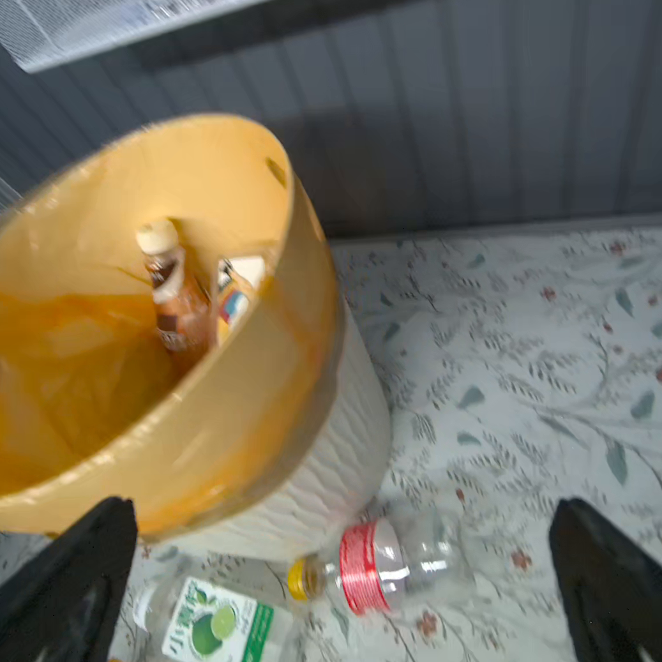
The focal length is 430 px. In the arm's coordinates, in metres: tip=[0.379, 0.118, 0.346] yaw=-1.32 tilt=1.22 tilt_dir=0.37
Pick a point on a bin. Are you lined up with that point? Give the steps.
Bin: at (248, 465)
Where the gripper would land, going straight down: (476, 643)
Gap right in the picture ≈ -0.086 m
Gap up in the picture ≈ 0.058 m
Picture right, in the arm's axes = (cos(yaw), sin(yaw)) = (cos(-1.32), sin(-1.32)) = (0.248, -0.969)
Picture up, in the arm's axes = (-sin(yaw), cos(yaw)) = (0.969, 0.248)
Move = gap right · picture right + gap up · picture up = -0.086 · (0.248, -0.969) + 0.058 · (0.969, 0.248) = (0.035, 0.098) m
Target = tip + move = (0.379, 0.118) + (0.035, 0.098) = (0.414, 0.216) m
Length of the move = √(0.035² + 0.098²) = 0.104 m
Lined up (within 0.02 m)? 0.104 ≥ 0.02, so no
